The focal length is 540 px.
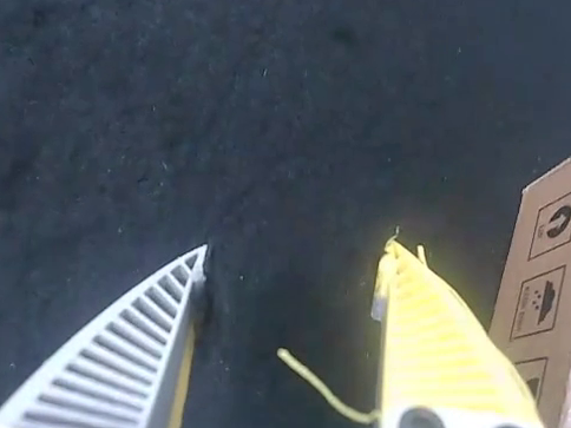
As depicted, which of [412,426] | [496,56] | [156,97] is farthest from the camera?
[496,56]

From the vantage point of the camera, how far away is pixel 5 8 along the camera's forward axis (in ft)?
0.692

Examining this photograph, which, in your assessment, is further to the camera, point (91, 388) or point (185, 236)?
point (185, 236)

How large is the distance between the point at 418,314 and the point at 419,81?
15.9 centimetres

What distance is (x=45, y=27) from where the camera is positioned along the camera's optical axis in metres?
0.212

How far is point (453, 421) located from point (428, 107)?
0.595ft

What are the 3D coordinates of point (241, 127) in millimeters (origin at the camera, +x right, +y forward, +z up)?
(-18, 215, 35)

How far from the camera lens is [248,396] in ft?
0.590

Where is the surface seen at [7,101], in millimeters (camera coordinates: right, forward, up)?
(-104, 197, 42)

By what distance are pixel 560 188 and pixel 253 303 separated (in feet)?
0.396

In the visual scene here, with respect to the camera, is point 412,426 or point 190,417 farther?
point 190,417

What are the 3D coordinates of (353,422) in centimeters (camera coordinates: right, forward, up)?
(2.3, 18.5, -7.0)

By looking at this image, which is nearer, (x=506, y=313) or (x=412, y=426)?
(x=412, y=426)

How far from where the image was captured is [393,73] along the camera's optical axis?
0.242 m

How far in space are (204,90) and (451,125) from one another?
0.358 feet

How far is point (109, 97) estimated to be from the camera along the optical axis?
0.207m

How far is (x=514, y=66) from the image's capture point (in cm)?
26.1

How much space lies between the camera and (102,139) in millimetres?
200

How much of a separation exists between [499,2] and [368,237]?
157 millimetres

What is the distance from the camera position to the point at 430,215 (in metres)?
0.219

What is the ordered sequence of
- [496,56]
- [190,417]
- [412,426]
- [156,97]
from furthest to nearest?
[496,56]
[156,97]
[190,417]
[412,426]

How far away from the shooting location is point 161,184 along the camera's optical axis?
199mm

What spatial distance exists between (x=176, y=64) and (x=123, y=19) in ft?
0.099
